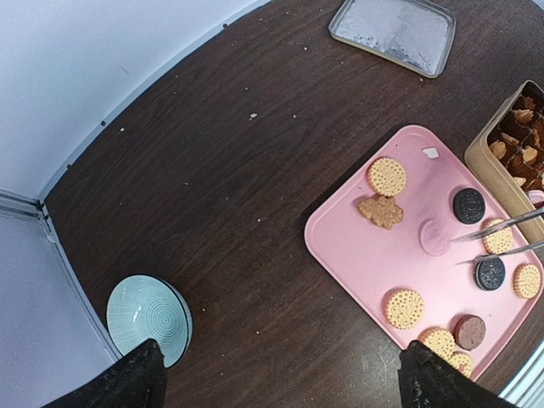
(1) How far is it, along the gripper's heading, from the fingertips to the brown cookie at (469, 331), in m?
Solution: ~0.128 meters
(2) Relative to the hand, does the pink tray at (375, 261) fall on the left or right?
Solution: right
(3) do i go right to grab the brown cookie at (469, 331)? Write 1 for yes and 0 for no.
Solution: 1
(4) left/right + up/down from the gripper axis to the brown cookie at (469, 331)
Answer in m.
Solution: 0.225 meters to the right, then 0.155 meters down
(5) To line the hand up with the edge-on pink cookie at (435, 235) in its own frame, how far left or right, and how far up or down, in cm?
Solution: 18.4 centimeters to the right, then 6.6 centimeters down
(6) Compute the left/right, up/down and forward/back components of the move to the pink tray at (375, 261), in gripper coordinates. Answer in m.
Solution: 0.107 meters to the right, then 0.095 meters down, then 0.203 meters forward
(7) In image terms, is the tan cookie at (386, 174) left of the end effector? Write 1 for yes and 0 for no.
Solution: 0
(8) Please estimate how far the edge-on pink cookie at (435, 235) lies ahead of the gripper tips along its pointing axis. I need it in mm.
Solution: ~209 millimeters
